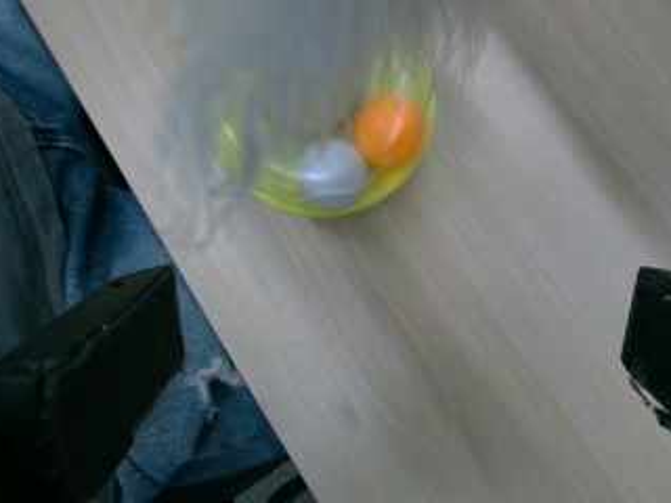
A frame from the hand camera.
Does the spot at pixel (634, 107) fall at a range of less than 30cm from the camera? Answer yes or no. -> yes
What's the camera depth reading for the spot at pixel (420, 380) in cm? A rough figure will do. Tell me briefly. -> Close to 19cm.
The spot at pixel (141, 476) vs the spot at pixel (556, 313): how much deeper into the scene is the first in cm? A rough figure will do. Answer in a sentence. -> The spot at pixel (141, 476) is 8cm farther back.
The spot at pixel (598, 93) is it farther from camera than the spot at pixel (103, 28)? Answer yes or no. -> no
